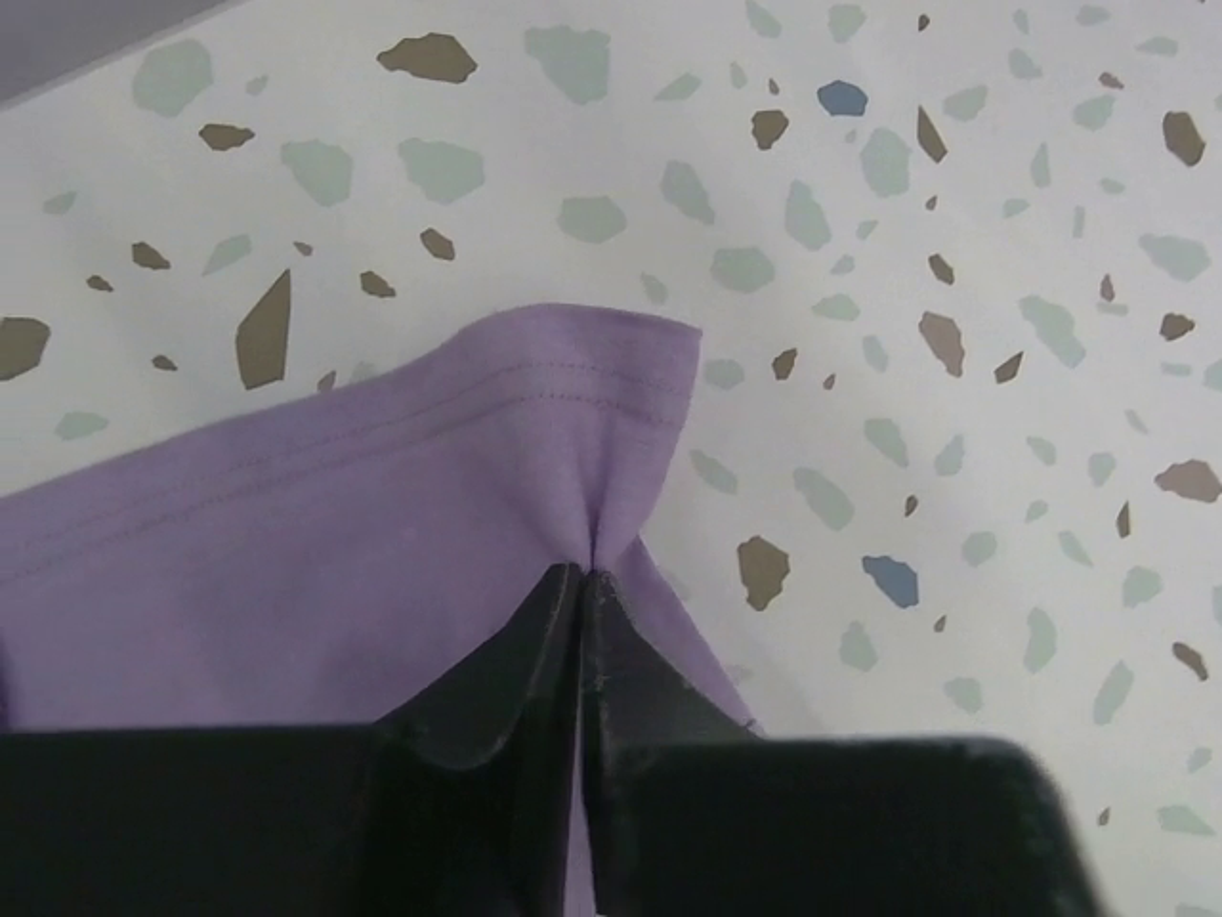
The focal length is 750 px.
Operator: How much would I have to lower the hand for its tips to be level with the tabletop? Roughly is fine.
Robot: 5 cm
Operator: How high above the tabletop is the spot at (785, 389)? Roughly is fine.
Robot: 0 cm
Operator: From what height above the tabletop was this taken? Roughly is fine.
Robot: 20 cm
